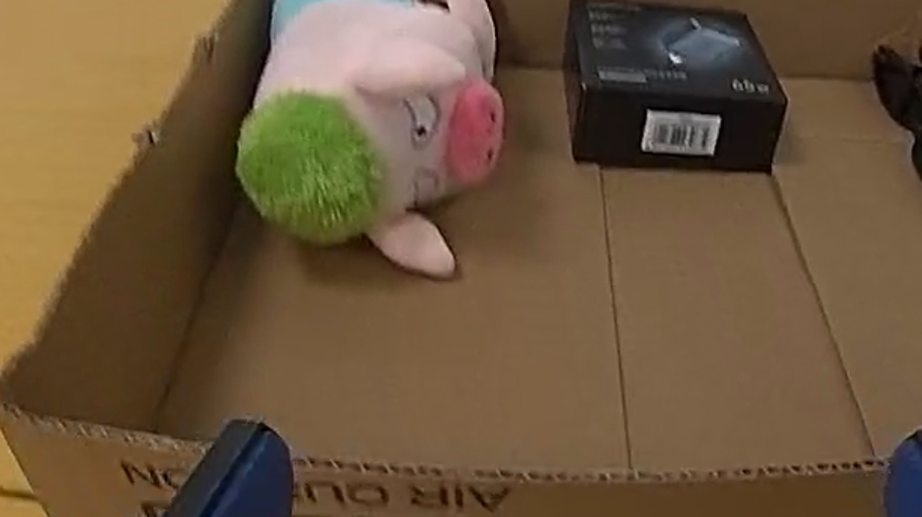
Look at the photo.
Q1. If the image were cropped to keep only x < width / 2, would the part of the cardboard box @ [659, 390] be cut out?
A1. yes

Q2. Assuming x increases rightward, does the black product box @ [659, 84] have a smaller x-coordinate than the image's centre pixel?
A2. no

